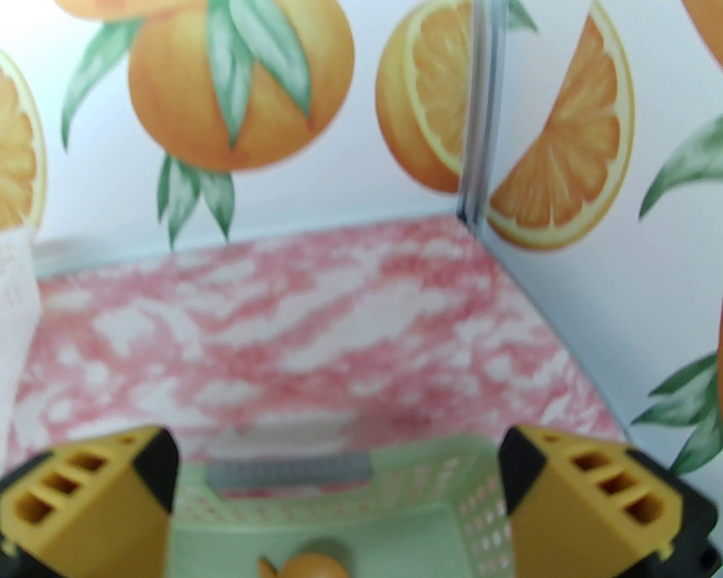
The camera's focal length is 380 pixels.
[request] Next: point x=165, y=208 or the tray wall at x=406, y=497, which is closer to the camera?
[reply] Closer: the tray wall at x=406, y=497
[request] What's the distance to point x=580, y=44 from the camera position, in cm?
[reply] It's 25.7 centimetres away.
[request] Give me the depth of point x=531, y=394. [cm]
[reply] Point x=531, y=394 sits about 27.1 centimetres away.
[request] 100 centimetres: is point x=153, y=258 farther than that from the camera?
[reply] No.
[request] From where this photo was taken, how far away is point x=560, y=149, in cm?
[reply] 34.3 centimetres, roughly.
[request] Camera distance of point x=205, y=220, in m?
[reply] The depth is 0.471 metres.
